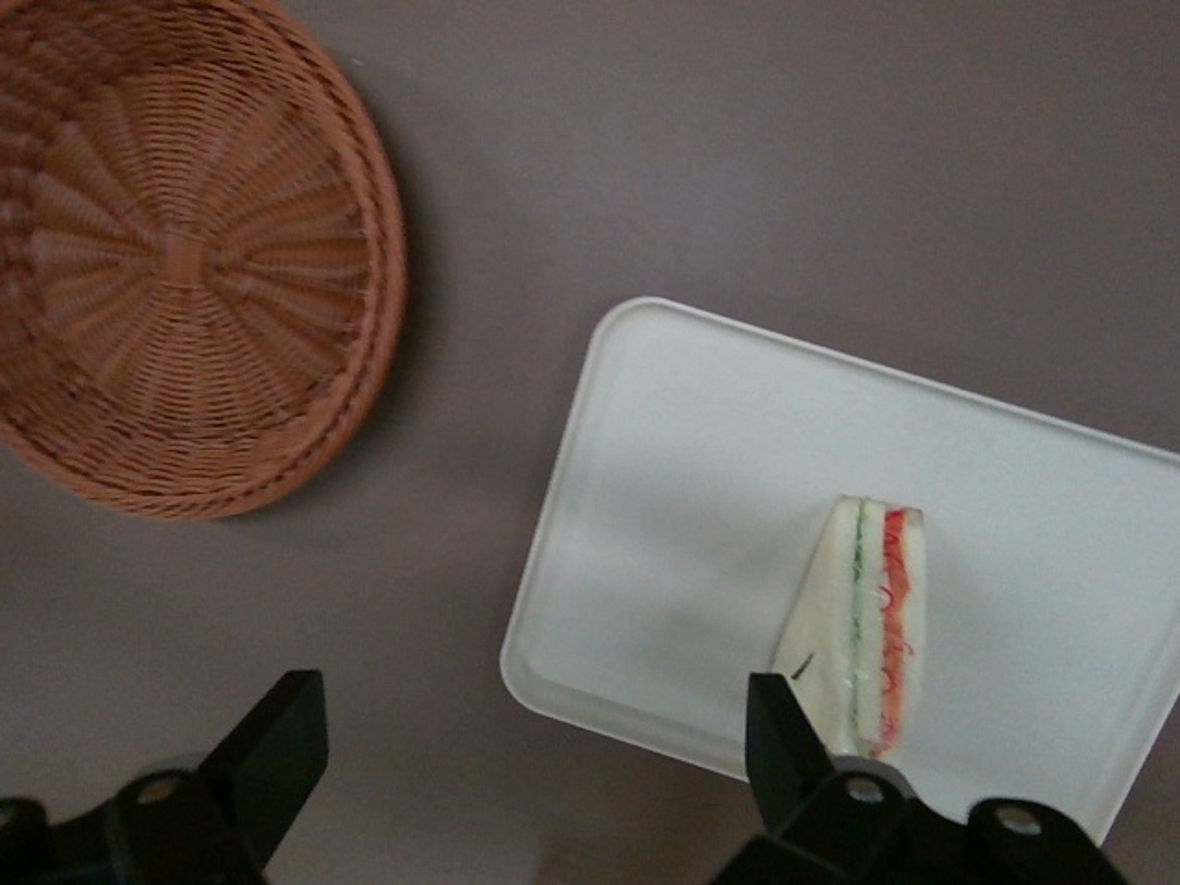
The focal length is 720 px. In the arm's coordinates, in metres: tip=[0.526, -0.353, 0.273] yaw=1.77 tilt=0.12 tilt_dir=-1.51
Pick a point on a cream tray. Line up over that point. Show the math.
Cream tray: at (699, 480)
Spot straight below the gripper: (626, 473)
Gap right in the picture ~ 0.043 m
Gap up in the picture ~ -0.004 m
Picture right, in the arm's axes = (cos(yaw), sin(yaw)) = (cos(1.77), sin(1.77)) = (-0.198, 0.980)
Picture up, in the arm's axes = (-sin(yaw), cos(yaw)) = (-0.980, -0.198)
Move = gap right * picture right + gap up * picture up = 0.043 * (-0.198, 0.980) + (-0.004) * (-0.980, -0.198) = (-0.005, 0.043) m
New position = tip + move = (0.526, -0.353) + (-0.005, 0.043) = (0.521, -0.310) m
Length of the move = sqrt((-0.005)**2 + 0.043**2) = 0.043 m
Lined up before the move (within 0.02 m)? 0.043 >= 0.02, so no
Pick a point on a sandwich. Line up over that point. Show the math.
Sandwich: at (867, 627)
Spot straight below the gripper: (626, 473)
Gap right in the picture ~ 0.129 m
Gap up in the picture ~ -0.071 m
Picture right, in the arm's axes = (cos(yaw), sin(yaw)) = (cos(1.77), sin(1.77)) = (-0.198, 0.980)
Picture up, in the arm's axes = (-sin(yaw), cos(yaw)) = (-0.980, -0.198)
Move = gap right * picture right + gap up * picture up = 0.129 * (-0.198, 0.980) + (-0.071) * (-0.980, -0.198) = (0.044, 0.140) m
New position = tip + move = (0.526, -0.353) + (0.044, 0.140) = (0.570, -0.213) m
Length of the move = sqrt(0.044**2 + 0.140**2) = 0.147 m
Lined up before the move (within 0.02 m)? 0.147 >= 0.02, so no
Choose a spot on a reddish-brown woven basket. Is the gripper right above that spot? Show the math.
Reddish-brown woven basket: at (183, 260)
Spot straight below the gripper: (626, 473)
Gap right in the picture ~ -0.260 m
Gap up in the picture ~ 0.129 m
Picture right, in the arm's axes = (cos(yaw), sin(yaw)) = (cos(1.77), sin(1.77)) = (-0.198, 0.980)
Picture up, in the arm's axes = (-sin(yaw), cos(yaw)) = (-0.980, -0.198)
Move = gap right * picture right + gap up * picture up = -0.260 * (-0.198, 0.980) + 0.129 * (-0.980, -0.198) = (-0.075, -0.280) m
New position = tip + move = (0.526, -0.353) + (-0.075, -0.280) = (0.451, -0.633) m
Length of the move = sqrt((-0.075)**2 + (-0.280)**2) = 0.290 m
Lined up (within 0.02 m)? 0.290 >= 0.02, so no
